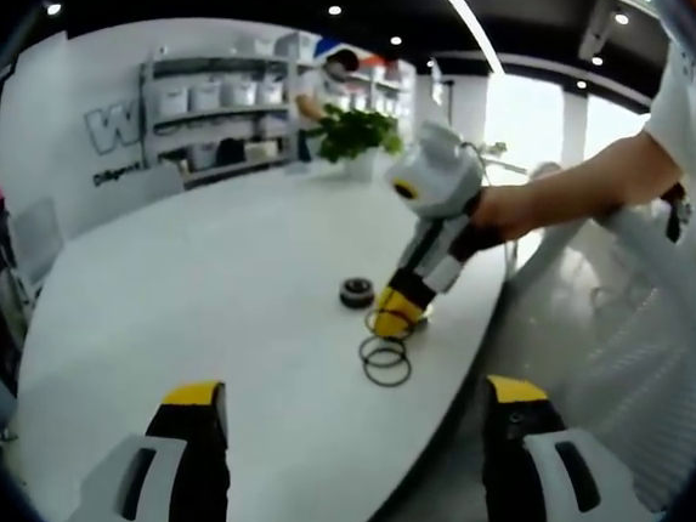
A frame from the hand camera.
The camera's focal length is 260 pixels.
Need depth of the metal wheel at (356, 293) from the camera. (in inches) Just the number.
11.7
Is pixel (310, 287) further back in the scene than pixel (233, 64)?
nope
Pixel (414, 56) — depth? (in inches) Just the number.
140.7
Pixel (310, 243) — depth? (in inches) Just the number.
17.8
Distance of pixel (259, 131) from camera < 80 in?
nope
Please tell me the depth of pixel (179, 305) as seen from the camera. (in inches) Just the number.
11.5
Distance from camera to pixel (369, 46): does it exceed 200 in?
nope
